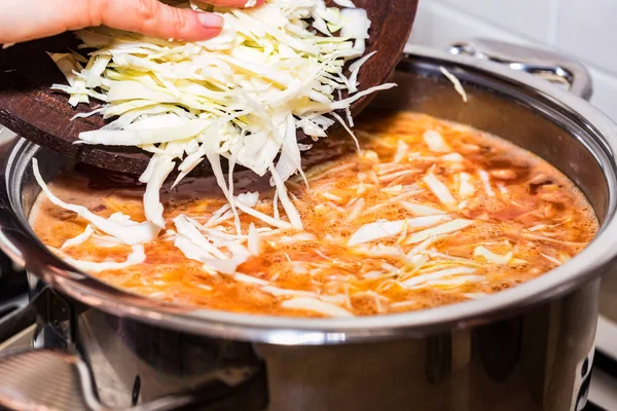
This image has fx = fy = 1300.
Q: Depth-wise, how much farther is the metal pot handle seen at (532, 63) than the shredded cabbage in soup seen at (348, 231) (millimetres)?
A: 87 millimetres
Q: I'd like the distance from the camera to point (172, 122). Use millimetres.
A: 578 millimetres
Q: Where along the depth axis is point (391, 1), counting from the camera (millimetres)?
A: 627 millimetres
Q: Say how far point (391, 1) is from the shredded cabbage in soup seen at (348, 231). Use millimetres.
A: 123 millimetres
